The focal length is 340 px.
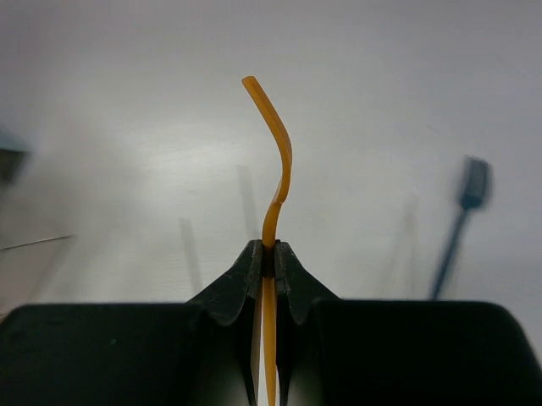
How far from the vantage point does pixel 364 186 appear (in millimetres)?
320

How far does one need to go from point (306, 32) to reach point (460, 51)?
0.479 feet

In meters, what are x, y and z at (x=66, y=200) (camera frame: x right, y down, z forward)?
(-0.228, -0.002, 0.374)

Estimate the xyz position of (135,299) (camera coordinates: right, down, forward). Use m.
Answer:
(-0.143, 0.106, 0.359)

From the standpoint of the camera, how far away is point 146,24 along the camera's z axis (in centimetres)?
36.1

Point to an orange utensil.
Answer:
(284, 161)

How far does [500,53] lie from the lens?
0.301m

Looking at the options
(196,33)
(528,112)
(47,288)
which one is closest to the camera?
(528,112)

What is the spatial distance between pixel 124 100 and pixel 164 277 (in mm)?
199

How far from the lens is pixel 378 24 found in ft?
1.050

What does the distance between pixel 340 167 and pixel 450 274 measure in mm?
142

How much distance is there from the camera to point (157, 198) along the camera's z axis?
355 millimetres

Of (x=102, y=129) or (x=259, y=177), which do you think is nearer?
(x=259, y=177)

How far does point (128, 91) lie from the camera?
1.190ft

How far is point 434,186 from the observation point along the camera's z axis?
30.9 centimetres

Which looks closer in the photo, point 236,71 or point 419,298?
point 419,298

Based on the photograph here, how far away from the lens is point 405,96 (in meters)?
0.315

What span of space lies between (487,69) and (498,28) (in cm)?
3.9
